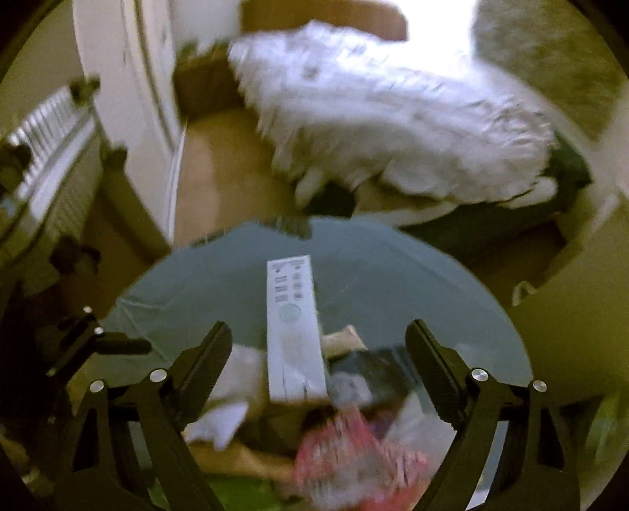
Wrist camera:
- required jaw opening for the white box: 4.0 cm
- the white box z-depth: 17.1 cm
